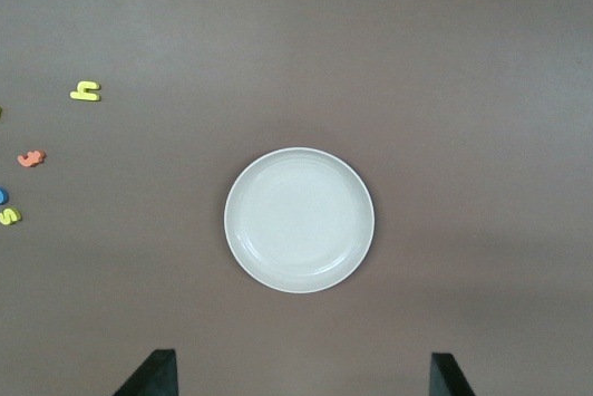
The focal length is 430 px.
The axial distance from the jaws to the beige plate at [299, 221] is 16.9 in.
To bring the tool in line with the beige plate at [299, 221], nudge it left.
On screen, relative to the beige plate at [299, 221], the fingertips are lower.
